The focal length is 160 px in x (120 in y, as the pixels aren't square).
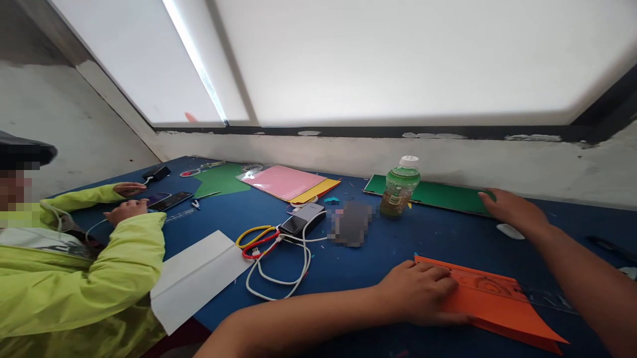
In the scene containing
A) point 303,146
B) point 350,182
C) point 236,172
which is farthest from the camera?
point 236,172

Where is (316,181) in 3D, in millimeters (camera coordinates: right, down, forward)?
(20, 3, 629)

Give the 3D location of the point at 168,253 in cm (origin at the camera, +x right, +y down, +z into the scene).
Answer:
(-34.2, 23.3, 37.5)

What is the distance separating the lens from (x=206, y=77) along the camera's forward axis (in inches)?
25.42

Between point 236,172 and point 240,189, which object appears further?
point 236,172

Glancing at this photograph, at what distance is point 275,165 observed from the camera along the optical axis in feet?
2.779

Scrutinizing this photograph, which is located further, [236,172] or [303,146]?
[236,172]

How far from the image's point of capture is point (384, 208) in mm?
412

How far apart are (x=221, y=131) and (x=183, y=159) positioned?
1.772ft

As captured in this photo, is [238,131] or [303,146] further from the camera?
[238,131]

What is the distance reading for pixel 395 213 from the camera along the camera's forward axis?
41.0cm

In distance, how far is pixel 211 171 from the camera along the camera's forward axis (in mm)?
834

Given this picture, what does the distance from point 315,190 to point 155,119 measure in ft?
5.142

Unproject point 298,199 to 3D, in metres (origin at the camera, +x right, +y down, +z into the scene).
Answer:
(-0.041, 0.081, 0.516)

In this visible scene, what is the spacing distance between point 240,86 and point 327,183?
61.5 centimetres

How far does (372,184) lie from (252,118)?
644 mm

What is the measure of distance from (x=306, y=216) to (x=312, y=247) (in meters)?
0.094

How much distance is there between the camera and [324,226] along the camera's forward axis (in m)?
0.421

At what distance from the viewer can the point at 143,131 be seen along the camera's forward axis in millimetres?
1320

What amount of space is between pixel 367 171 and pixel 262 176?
45.3cm

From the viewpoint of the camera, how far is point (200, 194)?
2.036 feet

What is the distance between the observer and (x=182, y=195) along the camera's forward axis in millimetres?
621

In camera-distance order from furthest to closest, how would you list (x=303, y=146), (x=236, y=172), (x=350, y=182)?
(x=236, y=172) > (x=303, y=146) > (x=350, y=182)
